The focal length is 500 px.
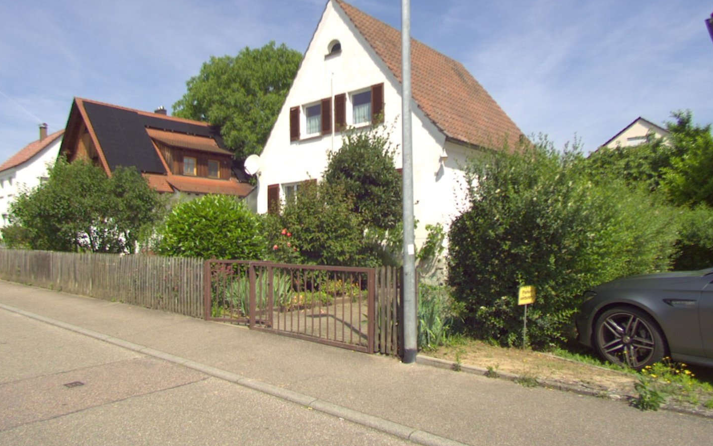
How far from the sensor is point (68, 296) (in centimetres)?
1157

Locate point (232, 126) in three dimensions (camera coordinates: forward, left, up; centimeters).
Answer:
(3549, 892, 675)

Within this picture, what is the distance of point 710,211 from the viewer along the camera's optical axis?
1249 centimetres

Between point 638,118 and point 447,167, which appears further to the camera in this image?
point 638,118

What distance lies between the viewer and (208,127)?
35365 millimetres

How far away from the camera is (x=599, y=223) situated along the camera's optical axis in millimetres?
5905

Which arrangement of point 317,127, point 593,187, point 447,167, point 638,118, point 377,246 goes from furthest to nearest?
1. point 638,118
2. point 317,127
3. point 447,167
4. point 377,246
5. point 593,187

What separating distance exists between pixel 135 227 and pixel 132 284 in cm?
578

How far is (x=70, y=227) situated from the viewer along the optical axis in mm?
13576

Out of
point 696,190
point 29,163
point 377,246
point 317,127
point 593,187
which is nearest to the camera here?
point 593,187

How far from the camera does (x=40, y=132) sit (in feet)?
145

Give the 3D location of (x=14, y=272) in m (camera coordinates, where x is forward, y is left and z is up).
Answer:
(14.42, 10.47, -1.49)

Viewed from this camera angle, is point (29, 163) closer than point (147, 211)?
No

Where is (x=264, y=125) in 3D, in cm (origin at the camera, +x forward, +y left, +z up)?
(3218, 598, 616)

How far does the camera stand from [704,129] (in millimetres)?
23042

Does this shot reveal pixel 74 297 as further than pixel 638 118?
No

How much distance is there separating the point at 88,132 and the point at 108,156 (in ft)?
12.8

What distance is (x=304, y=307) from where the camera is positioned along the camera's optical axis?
9.85 m

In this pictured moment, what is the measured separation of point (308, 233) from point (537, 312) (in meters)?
5.80

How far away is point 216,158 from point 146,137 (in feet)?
14.7

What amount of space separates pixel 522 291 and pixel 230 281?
5524 millimetres

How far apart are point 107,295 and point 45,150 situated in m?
36.9

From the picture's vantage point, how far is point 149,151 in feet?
95.5
